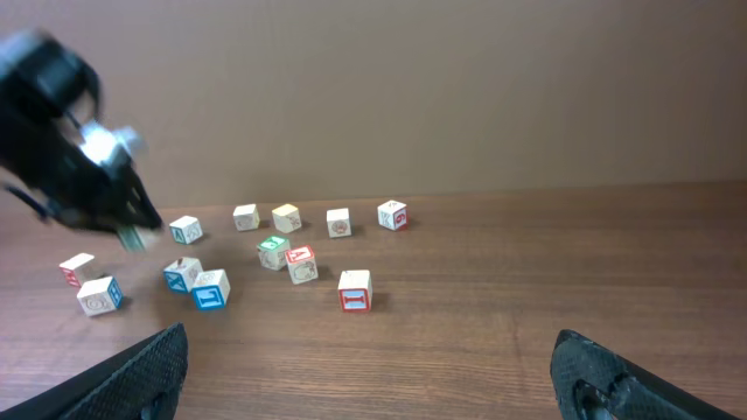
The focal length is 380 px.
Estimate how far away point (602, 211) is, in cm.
51.3
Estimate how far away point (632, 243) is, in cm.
44.1
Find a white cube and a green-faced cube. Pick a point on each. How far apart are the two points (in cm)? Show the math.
White cube: pixel (99, 295), depth ≈ 41.5 cm
Green-faced cube: pixel (273, 246), depth ≈ 46.1 cm
Gap in the image plane ≈ 18.9 cm
Depth gap = 46.1 - 41.5 = 4.6 cm
Total distance = sqrt(gap in the image plane^2 + depth gap^2) = sqrt(18.9^2 + 4.6^2) = 19.5 cm
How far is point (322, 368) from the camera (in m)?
0.322
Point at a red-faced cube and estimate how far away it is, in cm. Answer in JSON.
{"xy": [392, 210], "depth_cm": 51.9}
